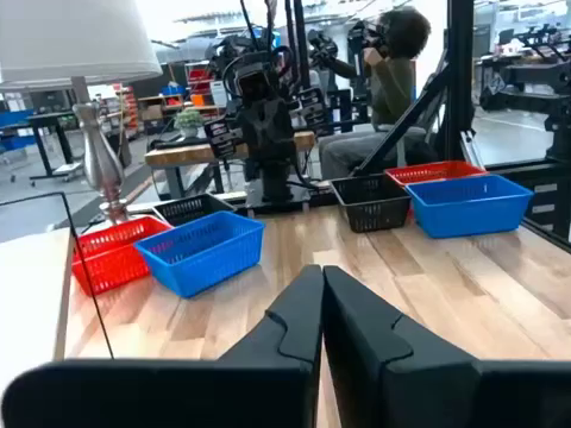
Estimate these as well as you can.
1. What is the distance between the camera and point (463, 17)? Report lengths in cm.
66.8 cm
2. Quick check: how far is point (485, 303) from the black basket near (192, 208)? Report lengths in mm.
538 mm
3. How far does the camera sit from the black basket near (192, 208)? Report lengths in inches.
29.8 in
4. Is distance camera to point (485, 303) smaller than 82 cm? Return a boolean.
True
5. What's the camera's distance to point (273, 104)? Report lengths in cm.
66.6 cm
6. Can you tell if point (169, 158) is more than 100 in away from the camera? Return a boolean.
False
